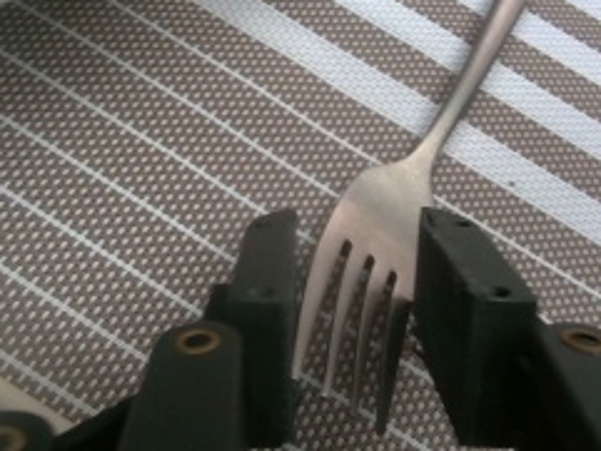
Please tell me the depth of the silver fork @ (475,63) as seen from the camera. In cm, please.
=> Maybe 13.5 cm.
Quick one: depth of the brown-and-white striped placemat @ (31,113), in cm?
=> The camera is 11.4 cm from the brown-and-white striped placemat @ (31,113).
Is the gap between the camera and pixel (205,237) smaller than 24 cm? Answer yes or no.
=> Yes.
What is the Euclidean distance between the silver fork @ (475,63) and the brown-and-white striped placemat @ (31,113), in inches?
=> 4.1 in or so.
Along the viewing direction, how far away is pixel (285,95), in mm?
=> It's roughly 126 mm from the lens.
